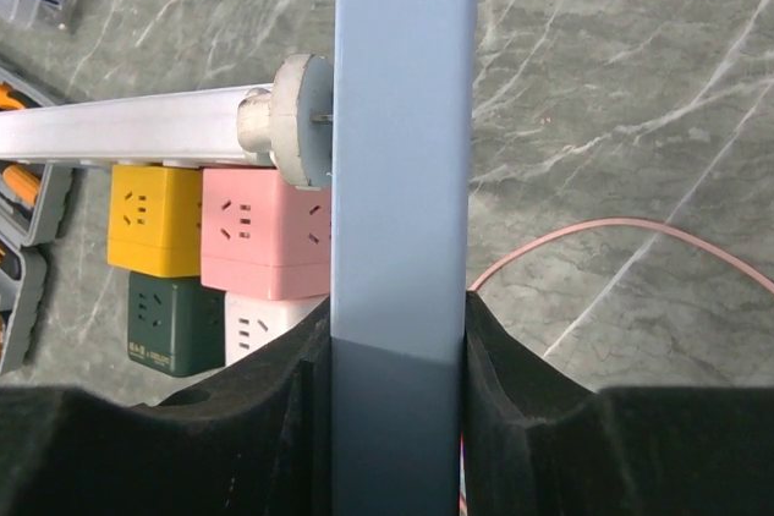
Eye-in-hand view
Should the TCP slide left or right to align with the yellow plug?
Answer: left
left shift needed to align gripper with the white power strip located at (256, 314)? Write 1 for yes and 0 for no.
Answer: 1
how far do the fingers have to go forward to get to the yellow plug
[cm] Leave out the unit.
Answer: 9.2
